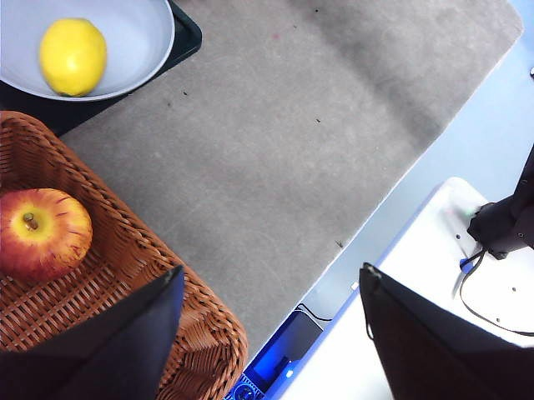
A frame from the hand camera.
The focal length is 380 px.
1. Is the light-blue plate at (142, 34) less than 1000 mm from where the fingers end?
A. Yes
B. No
A.
2. What move in the plane perpendicular to the gripper's axis makes the tool tip face the yellow lemon head-on?
A. right 188 mm; down 74 mm
B. right 188 mm; up 74 mm
C. left 188 mm; down 74 mm
D. left 188 mm; up 74 mm
D.
3. For the red-yellow apple, what's the left/right correction for the gripper?
A. right 167 mm
B. left 167 mm
B.
4. am i left of the wicker basket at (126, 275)
A. No
B. Yes
A.
